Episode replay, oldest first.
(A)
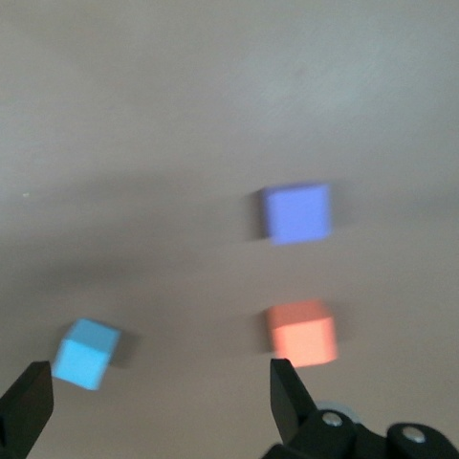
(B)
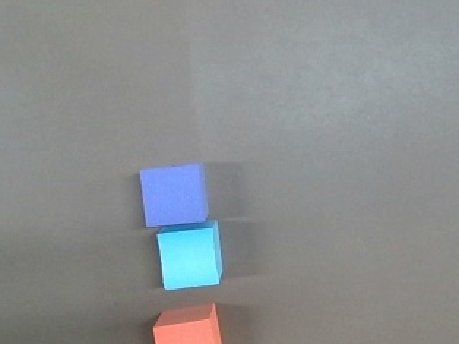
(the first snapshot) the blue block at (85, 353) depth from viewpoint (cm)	49.1
